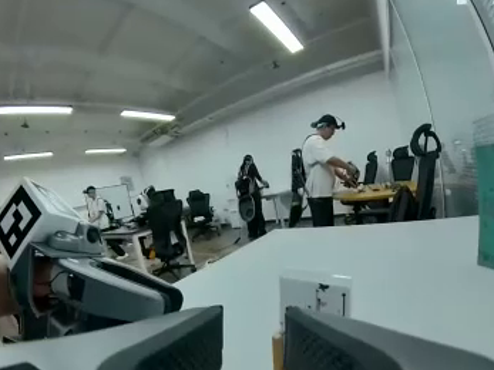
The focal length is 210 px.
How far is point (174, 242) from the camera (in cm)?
261.1
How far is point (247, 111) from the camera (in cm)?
481.7
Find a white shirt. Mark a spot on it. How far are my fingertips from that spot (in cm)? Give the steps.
Where the fingertips would meet: pixel (244, 307), depth ≈ 10.7 cm
White shirt: pixel (315, 154), depth ≈ 215.1 cm
Forward = object depth − fingertip depth = 215.1 − 10.7 = 204.4 cm
Right of the fingertips ≈ 60.7 cm
Down from the fingertips ≈ -59.7 cm
Total distance = √(forward² + right² + down²) = √(204.4² + 60.7² + (-59.7)²) = 221.4 cm
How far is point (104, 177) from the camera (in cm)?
592.8
